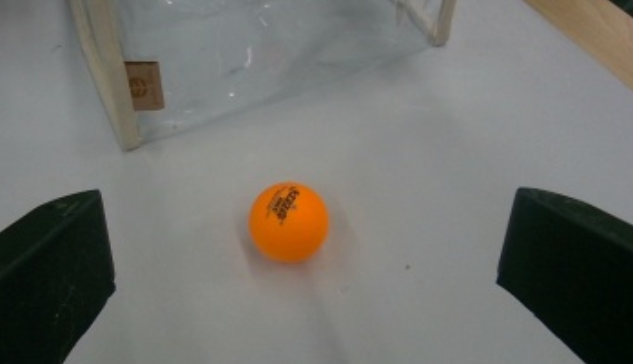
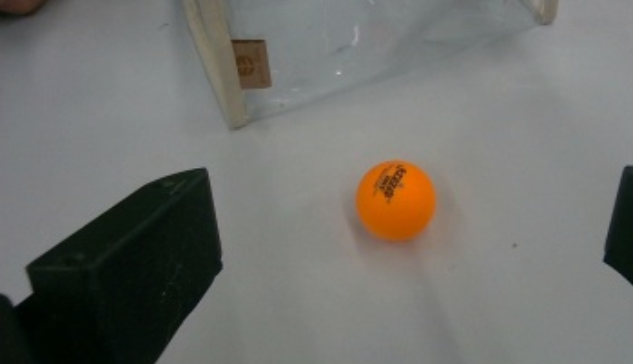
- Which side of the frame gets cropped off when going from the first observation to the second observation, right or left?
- right
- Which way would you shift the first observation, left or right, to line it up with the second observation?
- right
